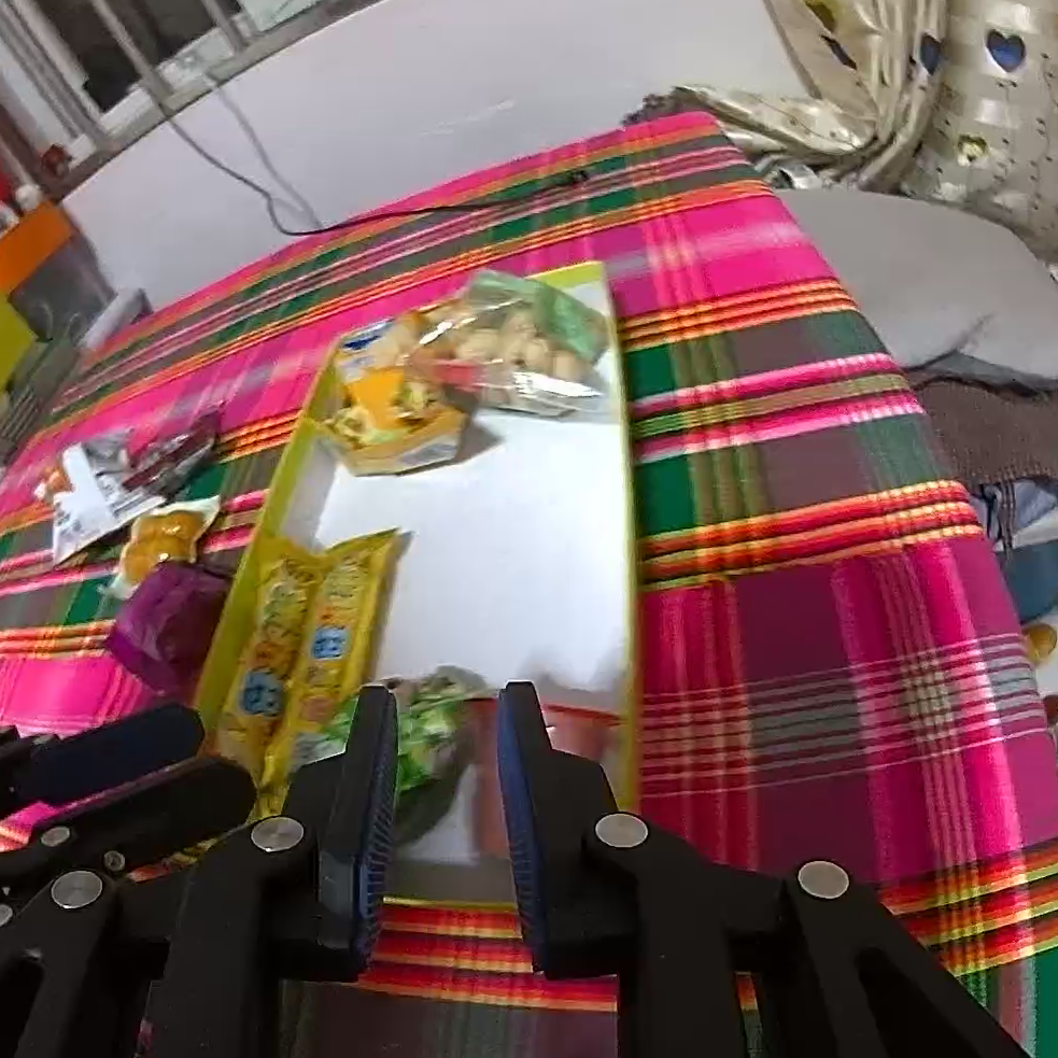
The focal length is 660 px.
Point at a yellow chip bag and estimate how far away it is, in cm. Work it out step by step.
Pixel: (339, 633)
Edge pixels: (299, 652), (365, 670)
Size in the image = √((365 − 299)² + (670 − 652)²) = 68 px
Real size ≈ 2.4 cm
Distance from the camera = focal length × real size ÷ size in the image = 660 × 2.4 ÷ 68 = 23.3 cm
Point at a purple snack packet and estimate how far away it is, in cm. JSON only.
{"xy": [160, 637], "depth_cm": 27.0}
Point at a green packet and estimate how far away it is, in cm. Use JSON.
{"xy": [418, 764], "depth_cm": 19.1}
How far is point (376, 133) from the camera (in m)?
0.72
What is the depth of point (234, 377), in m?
0.48
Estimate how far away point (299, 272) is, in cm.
57.1
